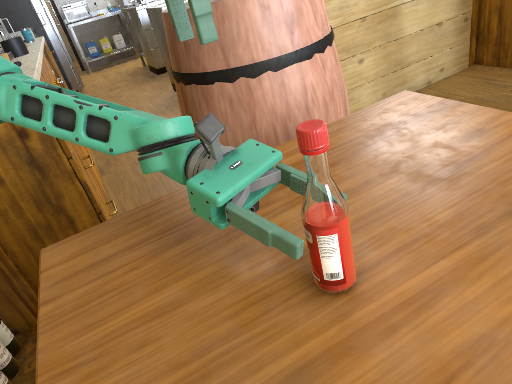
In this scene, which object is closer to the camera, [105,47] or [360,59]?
[360,59]

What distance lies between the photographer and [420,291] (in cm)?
38.4

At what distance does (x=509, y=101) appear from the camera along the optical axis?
2.329 m

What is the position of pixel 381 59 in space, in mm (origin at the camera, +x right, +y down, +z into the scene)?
(843, -890, 2551)

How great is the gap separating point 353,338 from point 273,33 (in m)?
0.844

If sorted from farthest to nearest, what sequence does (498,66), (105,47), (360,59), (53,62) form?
(105,47) > (53,62) > (498,66) > (360,59)

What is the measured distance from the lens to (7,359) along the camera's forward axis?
1252mm

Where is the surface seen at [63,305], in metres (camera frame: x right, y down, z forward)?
(-0.248, 0.147, 0.490)

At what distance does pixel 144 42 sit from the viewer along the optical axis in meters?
5.344

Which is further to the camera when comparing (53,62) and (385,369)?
(53,62)

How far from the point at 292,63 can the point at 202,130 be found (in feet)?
2.381

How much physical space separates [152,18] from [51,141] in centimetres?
308.7

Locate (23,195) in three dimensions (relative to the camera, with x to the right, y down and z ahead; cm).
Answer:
(-82.7, 1.2, 135.2)

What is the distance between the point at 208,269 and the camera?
0.486 meters

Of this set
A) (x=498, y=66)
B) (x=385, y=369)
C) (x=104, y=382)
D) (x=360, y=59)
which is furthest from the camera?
(x=498, y=66)

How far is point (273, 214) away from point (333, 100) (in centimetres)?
69.6

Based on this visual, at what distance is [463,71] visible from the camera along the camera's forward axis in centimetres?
292.0

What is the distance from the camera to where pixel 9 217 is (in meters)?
1.358

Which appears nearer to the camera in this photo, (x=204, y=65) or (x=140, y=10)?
(x=204, y=65)

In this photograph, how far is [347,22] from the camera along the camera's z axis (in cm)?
232.8

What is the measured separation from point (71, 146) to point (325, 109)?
1.019 meters

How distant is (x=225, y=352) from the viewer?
0.375 metres

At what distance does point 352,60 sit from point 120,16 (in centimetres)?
649.8
